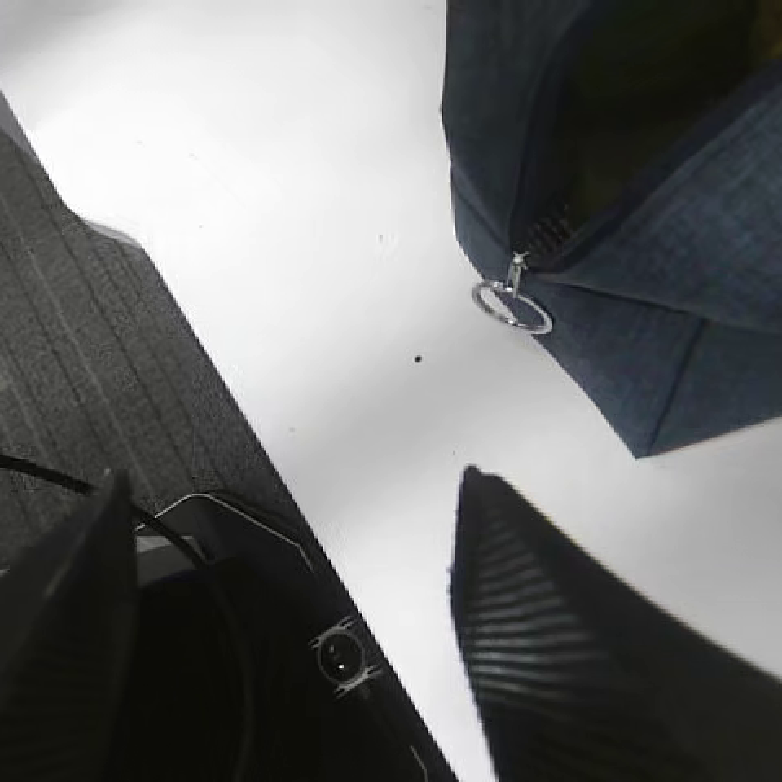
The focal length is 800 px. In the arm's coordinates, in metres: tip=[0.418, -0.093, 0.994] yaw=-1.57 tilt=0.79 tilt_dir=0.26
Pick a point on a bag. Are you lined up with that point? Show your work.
Bag: pixel (634, 150)
Going straight down, the gripper lands at: (421, 593)
Gap right in the picture ≈ 0.098 m
Gap up in the picture ≈ 0.167 m
Picture right, in the arm's axes = (cos(yaw), sin(yaw)) = (cos(-1.57), sin(-1.57)) = (0.001, -1.000)
Picture up, in the arm's axes = (-sin(yaw), cos(yaw)) = (1.000, 0.001)
Move = gap right × picture right + gap up × picture up = 0.098 × (0.001, -1.000) + 0.167 × (1.000, 0.001) = (0.167, -0.098) m
New position = tip + move = (0.418, -0.093) + (0.167, -0.098) = (0.585, -0.191) m
Distance to move = √(0.167² + (-0.098)²) = 0.194 m
Lined up (within 0.02 m)? 0.194 ≥ 0.02, so no
